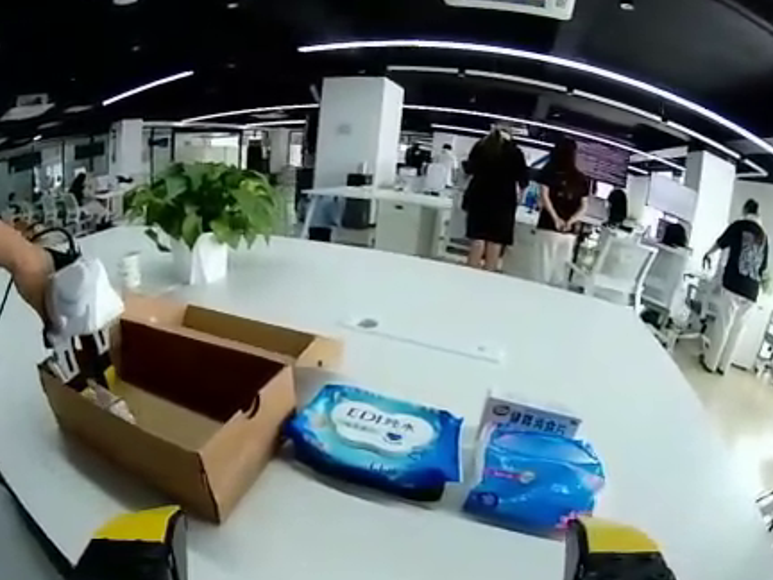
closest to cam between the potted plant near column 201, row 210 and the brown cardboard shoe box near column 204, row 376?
the brown cardboard shoe box
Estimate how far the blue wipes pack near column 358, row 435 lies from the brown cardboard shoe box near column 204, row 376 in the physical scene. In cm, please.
20.6 cm
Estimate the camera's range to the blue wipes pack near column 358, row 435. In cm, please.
37.6 cm
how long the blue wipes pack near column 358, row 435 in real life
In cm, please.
17.4 cm
